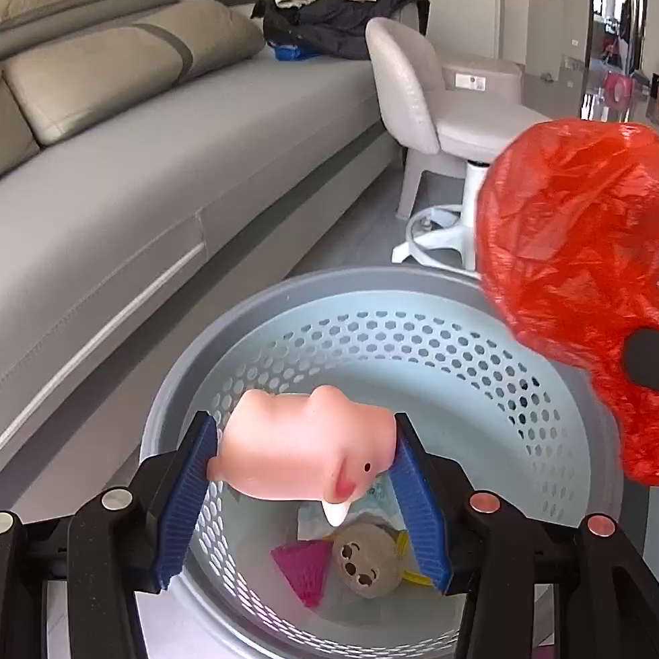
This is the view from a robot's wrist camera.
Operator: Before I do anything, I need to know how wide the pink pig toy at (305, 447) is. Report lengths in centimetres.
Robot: ~4.1 cm
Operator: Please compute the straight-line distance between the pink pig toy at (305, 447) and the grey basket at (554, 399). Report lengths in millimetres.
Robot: ~208 mm
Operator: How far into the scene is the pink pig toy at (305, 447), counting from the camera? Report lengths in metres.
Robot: ~0.096 m
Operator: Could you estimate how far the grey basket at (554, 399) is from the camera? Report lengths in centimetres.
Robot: ~22.5 cm
